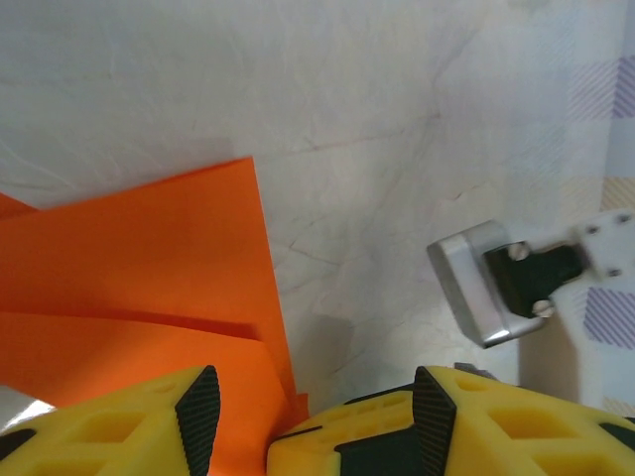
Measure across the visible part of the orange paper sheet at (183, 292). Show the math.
True size ≈ 6.9 cm
Edges: (52, 315), (273, 278)
Apparent size = √((273 − 52)² + (315 − 278)²) = 224 px
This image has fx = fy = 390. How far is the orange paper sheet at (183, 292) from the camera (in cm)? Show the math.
Distance from the camera = focal length × true size ÷ apparent size = 390 × 6.9 ÷ 224 = 12.0 cm
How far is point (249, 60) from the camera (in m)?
0.126
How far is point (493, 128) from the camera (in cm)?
26.4
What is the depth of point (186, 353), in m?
0.121
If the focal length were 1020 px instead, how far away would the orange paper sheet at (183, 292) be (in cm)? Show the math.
Distance from the camera = focal length × true size ÷ apparent size = 1020 × 6.9 ÷ 224 = 31.4 cm
